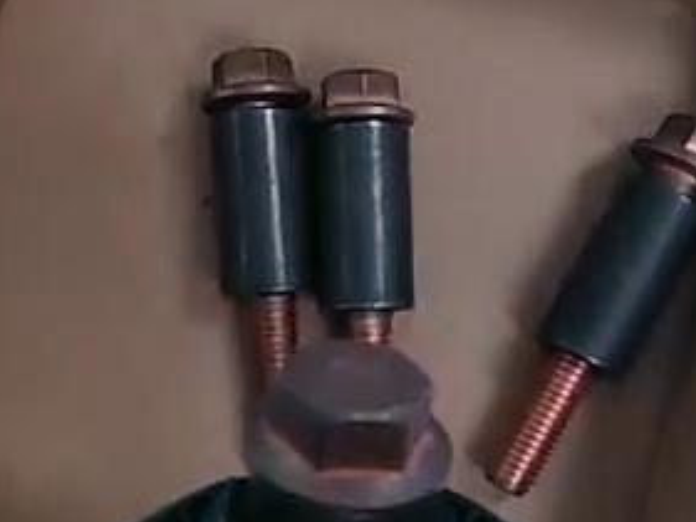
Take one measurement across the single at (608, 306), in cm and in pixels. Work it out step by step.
Actual span: about 1.7 cm
Opposite edges: (564, 284), (650, 328)
Span in the image = sqrt((650 - 564)^2 + (328 - 284)^2) = 97 px
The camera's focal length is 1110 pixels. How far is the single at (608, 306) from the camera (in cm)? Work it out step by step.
Depth = focal length * actual span / span in the image = 1110 * 1.7 / 97 = 19.5 cm
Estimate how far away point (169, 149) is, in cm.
22.1
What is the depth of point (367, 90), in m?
0.20
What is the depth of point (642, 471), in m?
0.21
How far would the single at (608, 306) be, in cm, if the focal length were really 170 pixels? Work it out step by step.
Depth = focal length * actual span / span in the image = 170 * 1.7 / 97 = 3.0 cm
